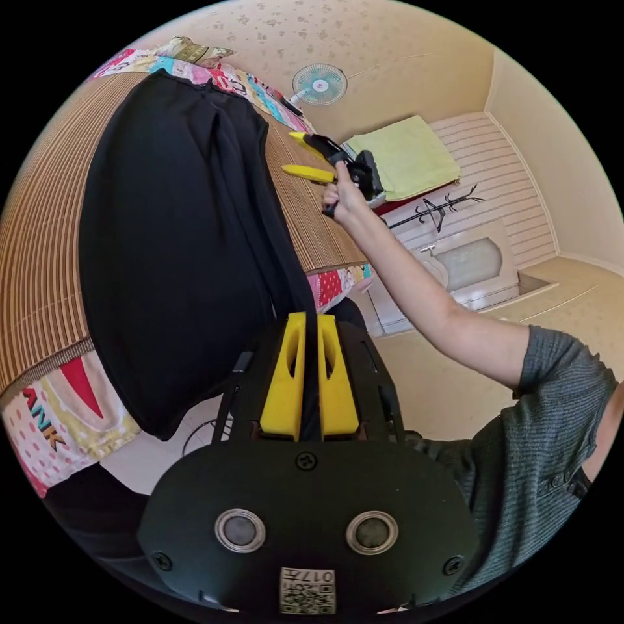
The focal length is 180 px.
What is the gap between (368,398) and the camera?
71 millimetres

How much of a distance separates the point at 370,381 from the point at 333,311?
0.360 m

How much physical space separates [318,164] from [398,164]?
48.02 inches

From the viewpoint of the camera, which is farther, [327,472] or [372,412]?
[372,412]

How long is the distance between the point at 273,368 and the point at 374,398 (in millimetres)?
47

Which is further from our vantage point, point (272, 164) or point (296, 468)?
point (272, 164)

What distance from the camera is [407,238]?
168.9 centimetres

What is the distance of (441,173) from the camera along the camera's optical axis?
1078 mm

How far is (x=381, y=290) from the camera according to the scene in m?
2.037

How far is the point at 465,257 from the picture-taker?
4.784 feet

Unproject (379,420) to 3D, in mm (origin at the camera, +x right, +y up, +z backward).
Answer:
(25, -39, -63)

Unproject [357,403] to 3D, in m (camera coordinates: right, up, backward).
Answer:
(0.017, -0.035, -0.071)

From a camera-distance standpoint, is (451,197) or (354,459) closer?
(354,459)

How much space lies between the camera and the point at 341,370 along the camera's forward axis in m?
0.083

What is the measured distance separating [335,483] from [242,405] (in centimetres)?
4.6

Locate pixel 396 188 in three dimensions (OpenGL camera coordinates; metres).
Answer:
(0.712, 1.155, -1.286)

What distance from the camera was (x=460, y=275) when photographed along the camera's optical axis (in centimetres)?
155.3

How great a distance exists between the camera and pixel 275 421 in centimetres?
6.3

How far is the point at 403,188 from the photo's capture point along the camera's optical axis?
4.164 feet

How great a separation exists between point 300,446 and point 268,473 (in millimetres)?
13

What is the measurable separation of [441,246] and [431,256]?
0.154m

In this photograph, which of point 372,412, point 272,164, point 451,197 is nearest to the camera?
point 372,412

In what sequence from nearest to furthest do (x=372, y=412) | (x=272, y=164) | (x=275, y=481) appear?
(x=275, y=481), (x=372, y=412), (x=272, y=164)
